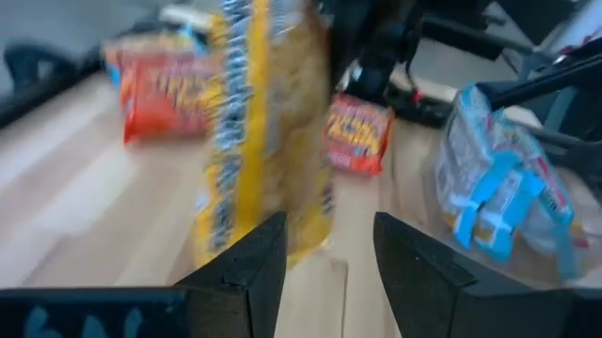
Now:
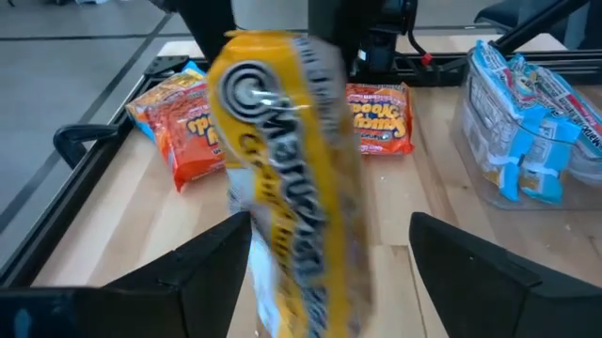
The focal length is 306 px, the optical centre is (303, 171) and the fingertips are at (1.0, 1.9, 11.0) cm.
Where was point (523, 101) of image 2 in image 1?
[496, 148]
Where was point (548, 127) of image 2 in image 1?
[514, 179]
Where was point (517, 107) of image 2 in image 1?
[490, 150]
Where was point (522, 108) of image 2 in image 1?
[494, 151]
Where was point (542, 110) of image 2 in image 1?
[512, 158]
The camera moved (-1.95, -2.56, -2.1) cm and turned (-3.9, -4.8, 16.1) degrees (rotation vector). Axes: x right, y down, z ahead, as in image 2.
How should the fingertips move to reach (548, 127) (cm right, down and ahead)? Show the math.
In image 1: (514, 179)
Lens distortion: small
Corrected for the turn = (514, 179) rotated by (3.9, 4.8, -16.1) degrees = (546, 91)
Parallax in y = 91 - 127 = -36 px
Pixels from centre = 91 - 171 = -80 px
Depth = (focal length * move down - pixels from centre * move ahead) / parallax = (306 * (-2.56) - (-80) * (-2.1)) / (-36) = (-783.36 - 168) / (-36) = -951.36 / (-36) = 26.4 cm
Right of the camera ~ 21.5 cm
Down from the camera ~ -3.9 cm
From the fingertips = (right, down, depth) - fingertips = (21.5, -3.9, 26.4) - (1.0, 1.9, 11.0) = (20.5, -5.8, 15.4) cm
Is that point where the fingertips would close? no
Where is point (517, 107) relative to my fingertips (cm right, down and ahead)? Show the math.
In image 1: (490, 150)
Lens distortion: small
Corrected for the turn = (490, 150) rotated by (3.9, 4.8, -16.1) degrees = (512, 69)
Parallax in y = 69 - 107 = -38 px
Pixels from centre = 69 - 171 = -102 px
Depth = (focal length * move down - pixels from centre * move ahead) / parallax = (306 * (-2.56) - (-102) * (-2.1)) / (-38) = (-783.36 - 214.2) / (-38) = -997.56 / (-38) = 26.3 cm
Right of the camera ~ 18.7 cm
Down from the camera ~ -5.6 cm
From the fingertips = (right, down, depth) - fingertips = (18.7, -5.6, 26.3) - (1.0, 1.9, 11.0) = (17.7, -7.5, 15.3) cm
Is that point where the fingertips would close? no
